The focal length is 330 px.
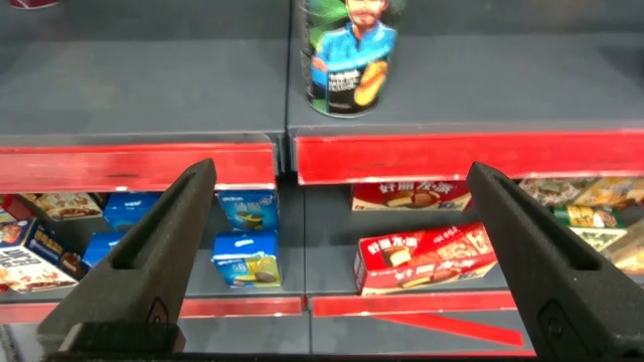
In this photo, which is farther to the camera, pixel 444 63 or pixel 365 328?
pixel 365 328

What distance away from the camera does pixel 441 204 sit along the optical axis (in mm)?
682

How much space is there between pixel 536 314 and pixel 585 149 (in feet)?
0.867

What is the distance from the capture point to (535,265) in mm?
85

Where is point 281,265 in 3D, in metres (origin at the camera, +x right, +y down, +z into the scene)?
(-0.075, 0.162, 0.614)

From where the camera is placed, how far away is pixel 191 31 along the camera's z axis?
0.363m

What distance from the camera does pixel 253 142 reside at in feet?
0.903

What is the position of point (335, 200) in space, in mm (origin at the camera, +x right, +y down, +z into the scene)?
(31, 46, 723)

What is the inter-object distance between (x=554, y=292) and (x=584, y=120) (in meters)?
0.271

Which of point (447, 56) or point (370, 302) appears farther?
point (370, 302)

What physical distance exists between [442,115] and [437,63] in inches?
2.97

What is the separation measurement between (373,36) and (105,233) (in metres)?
0.523

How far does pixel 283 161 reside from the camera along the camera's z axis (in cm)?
28.9

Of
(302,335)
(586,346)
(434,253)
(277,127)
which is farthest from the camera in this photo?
(302,335)

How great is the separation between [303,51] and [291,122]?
5.7cm

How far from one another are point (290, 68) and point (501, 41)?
0.230m

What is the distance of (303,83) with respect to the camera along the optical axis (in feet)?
1.016

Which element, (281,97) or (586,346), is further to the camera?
(281,97)

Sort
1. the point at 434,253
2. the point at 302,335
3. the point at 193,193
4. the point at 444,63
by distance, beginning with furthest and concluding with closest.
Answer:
the point at 302,335
the point at 434,253
the point at 444,63
the point at 193,193

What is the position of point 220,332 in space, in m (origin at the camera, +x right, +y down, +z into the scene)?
(-0.267, 0.408, 0.873)

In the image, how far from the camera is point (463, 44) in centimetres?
35.0

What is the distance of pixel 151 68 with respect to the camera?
1.055ft

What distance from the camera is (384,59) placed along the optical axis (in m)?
0.261
